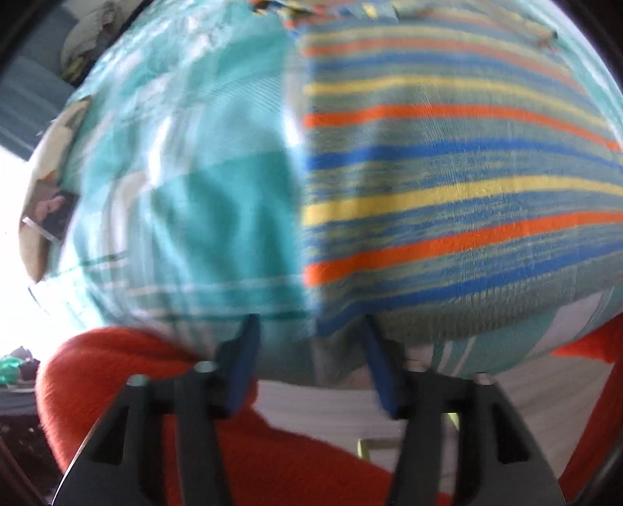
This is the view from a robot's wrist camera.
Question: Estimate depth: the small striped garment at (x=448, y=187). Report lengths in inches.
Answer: 3.6 in

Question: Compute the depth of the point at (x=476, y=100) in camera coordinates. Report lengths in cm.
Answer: 8.9 cm

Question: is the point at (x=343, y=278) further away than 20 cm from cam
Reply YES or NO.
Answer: NO

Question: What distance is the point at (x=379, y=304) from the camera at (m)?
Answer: 0.103 m

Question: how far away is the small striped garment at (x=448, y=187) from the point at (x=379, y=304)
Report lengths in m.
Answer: 0.062 m

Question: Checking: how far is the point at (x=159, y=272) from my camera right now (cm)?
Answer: 12.8 cm

